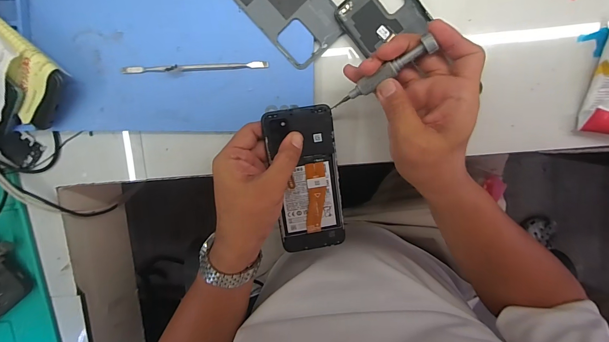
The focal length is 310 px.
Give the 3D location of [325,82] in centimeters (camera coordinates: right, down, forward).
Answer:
(2.3, -9.6, 33.9)

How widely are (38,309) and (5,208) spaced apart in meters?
0.131

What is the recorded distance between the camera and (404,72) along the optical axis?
0.953ft

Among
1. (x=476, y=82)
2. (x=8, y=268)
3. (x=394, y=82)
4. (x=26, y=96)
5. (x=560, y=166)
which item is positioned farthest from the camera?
(x=560, y=166)

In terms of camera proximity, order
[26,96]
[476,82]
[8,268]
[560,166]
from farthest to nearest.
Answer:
1. [560,166]
2. [8,268]
3. [26,96]
4. [476,82]

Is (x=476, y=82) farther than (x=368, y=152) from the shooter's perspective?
No

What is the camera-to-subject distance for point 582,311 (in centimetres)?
32.3

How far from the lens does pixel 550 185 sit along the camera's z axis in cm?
107.5

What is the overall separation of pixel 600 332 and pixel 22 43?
62.5 centimetres

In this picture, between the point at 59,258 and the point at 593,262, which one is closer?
the point at 59,258

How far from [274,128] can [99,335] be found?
1.213ft

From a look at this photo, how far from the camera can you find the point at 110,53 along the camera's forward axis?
0.337 meters

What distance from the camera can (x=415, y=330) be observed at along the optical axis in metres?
0.292

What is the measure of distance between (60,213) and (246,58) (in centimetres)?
29.0

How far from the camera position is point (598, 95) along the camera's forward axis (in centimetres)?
31.7

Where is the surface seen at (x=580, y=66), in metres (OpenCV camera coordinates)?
(0.288, -0.109, 0.326)

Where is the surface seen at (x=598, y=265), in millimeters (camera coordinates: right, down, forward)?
(1048, 337, 1113)

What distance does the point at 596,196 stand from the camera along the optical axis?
105.7 cm

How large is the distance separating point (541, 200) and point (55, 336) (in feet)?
4.376

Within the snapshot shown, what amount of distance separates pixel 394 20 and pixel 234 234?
27.2cm

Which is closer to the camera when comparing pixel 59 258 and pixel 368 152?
pixel 368 152

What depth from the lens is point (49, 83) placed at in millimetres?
312

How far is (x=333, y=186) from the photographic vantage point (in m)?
0.342
